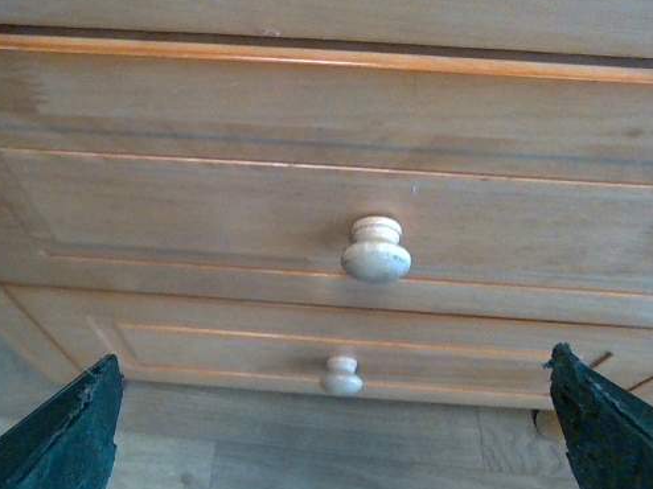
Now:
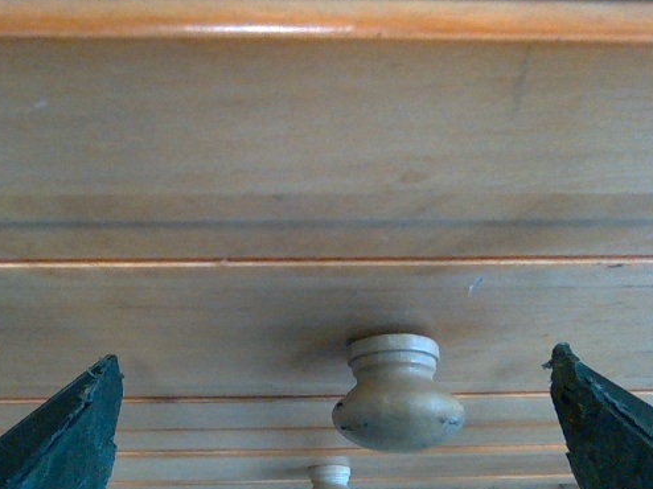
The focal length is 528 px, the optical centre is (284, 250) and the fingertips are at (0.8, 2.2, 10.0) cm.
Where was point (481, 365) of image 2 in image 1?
[431, 250]
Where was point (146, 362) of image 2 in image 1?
[241, 232]
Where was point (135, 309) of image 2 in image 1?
[243, 191]
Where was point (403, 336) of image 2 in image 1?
[381, 217]
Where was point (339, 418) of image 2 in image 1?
[342, 261]
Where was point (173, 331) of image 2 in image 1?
[260, 208]
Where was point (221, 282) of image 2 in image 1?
[290, 176]
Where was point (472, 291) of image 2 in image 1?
[415, 190]
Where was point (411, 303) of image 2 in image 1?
[384, 197]
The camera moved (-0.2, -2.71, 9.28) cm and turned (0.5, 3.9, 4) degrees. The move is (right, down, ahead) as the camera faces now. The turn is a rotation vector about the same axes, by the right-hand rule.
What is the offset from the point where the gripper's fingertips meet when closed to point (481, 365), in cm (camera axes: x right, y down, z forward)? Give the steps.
In image 1: (431, 250)
Lens distortion: small
With the camera's turn undone = (431, 250) rotated by (-0.5, -3.9, -4) degrees = (393, 246)
Parallax in y = 246 - 365 = -119 px
Pixels from centre = 246 - 250 = -4 px
Depth = (focal length · move down - pixels from centre · move ahead) / parallax = (528 · (-2.71) - (-4) · 9.28) / (-119) = (-1430.88 - (-37.12)) / (-119) = -1393.76 / (-119) = 11.7 cm
Right of the camera = (x - centre x) · depth / focal length = (481 - 284) · 11.7 / 528 = 4.4 cm
Down from the camera = (y - centre y) · depth / focal length = (365 - 250) · 11.7 / 528 = 2.5 cm
Offset = (right, down, depth) - fingertips = (4.4, 2.5, 11.7) - (0.8, 2.2, 10.0) = (3.6, 0.3, 1.7) cm
Is that point where the fingertips would close? maybe
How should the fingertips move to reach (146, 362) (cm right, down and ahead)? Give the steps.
In image 1: (241, 232)
Lens distortion: small
With the camera's turn undone = (241, 232) rotated by (-0.5, -3.9, -4) degrees = (204, 241)
Parallax in y = 241 - 362 = -121 px
Pixels from centre = 241 - 250 = -9 px
Depth = (focal length · move down - pixels from centre · move ahead) / parallax = (528 · (-2.71) - (-9) · 9.28) / (-121) = (-1430.88 - (-83.52)) / (-121) = -1347.36 / (-121) = 11.1 cm
Right of the camera = (x - centre x) · depth / focal length = (146 - 284) · 11.1 / 528 = -2.9 cm
Down from the camera = (y - centre y) · depth / focal length = (362 - 250) · 11.1 / 528 = 2.4 cm
Offset = (right, down, depth) - fingertips = (-2.9, 2.4, 11.1) - (0.8, 2.2, 10.0) = (-3.7, 0.2, 1.1) cm
Is that point where the fingertips would close? maybe
